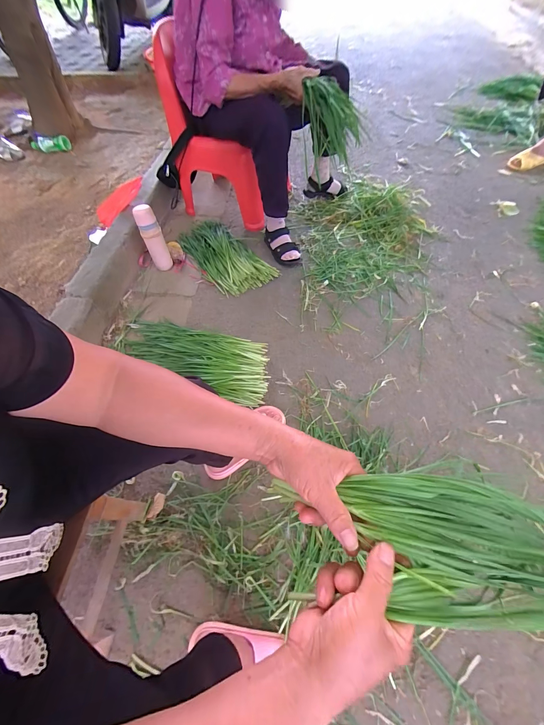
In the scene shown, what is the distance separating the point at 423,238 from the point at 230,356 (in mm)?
937

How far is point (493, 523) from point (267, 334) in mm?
766

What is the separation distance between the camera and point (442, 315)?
3.151 ft

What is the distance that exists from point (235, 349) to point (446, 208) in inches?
45.97

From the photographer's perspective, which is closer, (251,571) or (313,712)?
(313,712)

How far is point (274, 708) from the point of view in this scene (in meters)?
0.194

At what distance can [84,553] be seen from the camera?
0.652m

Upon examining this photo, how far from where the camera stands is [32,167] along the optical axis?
5.469 feet

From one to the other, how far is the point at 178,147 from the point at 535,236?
1464mm

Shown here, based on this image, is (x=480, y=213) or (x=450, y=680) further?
(x=480, y=213)

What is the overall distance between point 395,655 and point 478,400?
0.768 m

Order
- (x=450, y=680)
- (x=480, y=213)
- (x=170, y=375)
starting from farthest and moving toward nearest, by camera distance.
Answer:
1. (x=480, y=213)
2. (x=450, y=680)
3. (x=170, y=375)

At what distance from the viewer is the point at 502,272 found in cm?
106.3

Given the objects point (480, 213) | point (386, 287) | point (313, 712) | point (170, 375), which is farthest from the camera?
point (480, 213)

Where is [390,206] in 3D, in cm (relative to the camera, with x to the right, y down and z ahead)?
(48.9, -64.6, 117.9)

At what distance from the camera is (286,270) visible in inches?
43.37

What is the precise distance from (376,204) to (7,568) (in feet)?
4.590

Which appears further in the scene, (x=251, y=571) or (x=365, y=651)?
(x=251, y=571)

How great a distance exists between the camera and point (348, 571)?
0.246 meters

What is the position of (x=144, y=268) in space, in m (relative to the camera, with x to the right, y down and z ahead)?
(-0.504, -0.371, 1.130)

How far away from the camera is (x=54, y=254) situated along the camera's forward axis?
116.1 centimetres

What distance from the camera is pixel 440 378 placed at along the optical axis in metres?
0.844

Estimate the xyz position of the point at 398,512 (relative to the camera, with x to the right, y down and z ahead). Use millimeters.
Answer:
(114, 134, 256)
